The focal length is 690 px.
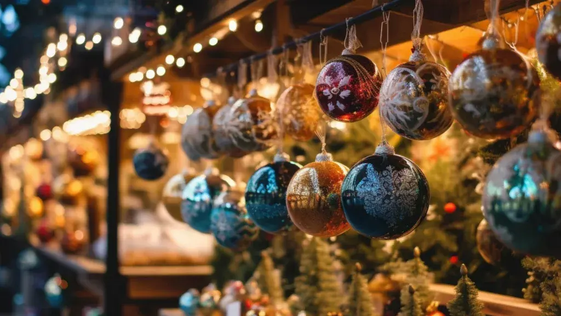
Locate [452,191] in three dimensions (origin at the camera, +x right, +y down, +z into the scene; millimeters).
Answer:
(642, 124, 2580)

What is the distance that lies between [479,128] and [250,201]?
0.94 m

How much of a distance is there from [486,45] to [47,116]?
19.2ft

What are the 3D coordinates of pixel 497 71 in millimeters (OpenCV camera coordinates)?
(384, -153, 1223)

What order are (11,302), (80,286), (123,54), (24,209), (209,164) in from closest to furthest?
(209,164) < (123,54) < (80,286) < (24,209) < (11,302)

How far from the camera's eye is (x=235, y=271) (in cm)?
390

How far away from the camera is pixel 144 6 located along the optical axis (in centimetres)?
304

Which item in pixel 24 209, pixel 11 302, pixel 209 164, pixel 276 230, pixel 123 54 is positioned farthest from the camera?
pixel 11 302

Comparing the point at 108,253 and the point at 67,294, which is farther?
the point at 67,294

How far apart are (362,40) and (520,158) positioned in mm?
1293

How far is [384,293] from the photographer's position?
2.59 meters

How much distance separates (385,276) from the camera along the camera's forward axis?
2.63 m

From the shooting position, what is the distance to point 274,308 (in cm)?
281

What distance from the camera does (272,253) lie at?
11.4ft

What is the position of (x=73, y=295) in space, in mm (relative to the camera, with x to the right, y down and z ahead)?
(-1784, 1185, 5941)

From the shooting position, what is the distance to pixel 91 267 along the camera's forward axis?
4699 millimetres

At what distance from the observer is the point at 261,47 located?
2883 mm

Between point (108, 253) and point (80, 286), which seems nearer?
point (108, 253)

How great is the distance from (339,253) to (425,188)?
1.32m

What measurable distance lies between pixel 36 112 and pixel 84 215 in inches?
58.4

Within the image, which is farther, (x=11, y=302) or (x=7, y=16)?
(x=11, y=302)

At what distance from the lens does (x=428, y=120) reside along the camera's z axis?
1.49 metres

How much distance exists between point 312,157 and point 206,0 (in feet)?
2.56
